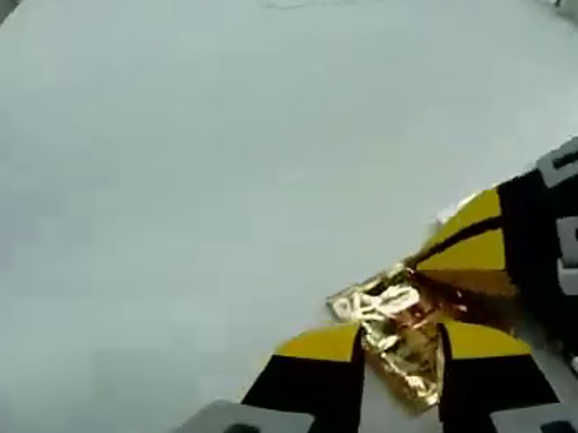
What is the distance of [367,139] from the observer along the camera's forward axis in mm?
224

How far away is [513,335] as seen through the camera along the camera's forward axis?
0.14 m

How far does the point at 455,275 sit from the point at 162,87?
24.7 cm

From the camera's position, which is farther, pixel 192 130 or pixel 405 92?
pixel 405 92

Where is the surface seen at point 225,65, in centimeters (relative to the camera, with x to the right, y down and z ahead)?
(-6.0, -12.3, 28.0)

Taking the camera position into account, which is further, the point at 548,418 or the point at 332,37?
the point at 332,37

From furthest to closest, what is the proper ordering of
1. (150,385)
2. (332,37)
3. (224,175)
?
(332,37), (224,175), (150,385)

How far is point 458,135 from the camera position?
23.1cm

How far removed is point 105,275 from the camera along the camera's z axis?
6.30 inches

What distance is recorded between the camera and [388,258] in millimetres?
168

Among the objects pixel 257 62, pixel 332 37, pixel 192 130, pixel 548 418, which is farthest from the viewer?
pixel 332 37

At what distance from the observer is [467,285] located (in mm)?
137

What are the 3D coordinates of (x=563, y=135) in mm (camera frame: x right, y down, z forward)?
(241, -67, 238)

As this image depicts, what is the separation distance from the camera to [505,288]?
11.9 cm

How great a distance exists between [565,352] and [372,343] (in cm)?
9.7

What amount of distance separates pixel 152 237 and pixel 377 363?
123 mm

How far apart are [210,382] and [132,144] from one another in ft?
0.51

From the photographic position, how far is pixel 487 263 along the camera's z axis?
0.394 ft

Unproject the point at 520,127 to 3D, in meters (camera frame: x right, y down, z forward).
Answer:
(0.191, -0.072, 0.242)

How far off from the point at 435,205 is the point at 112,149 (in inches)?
8.22

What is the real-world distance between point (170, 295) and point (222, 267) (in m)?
0.03

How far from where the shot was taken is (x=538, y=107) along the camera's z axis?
266 mm

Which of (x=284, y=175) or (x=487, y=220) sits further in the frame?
(x=284, y=175)
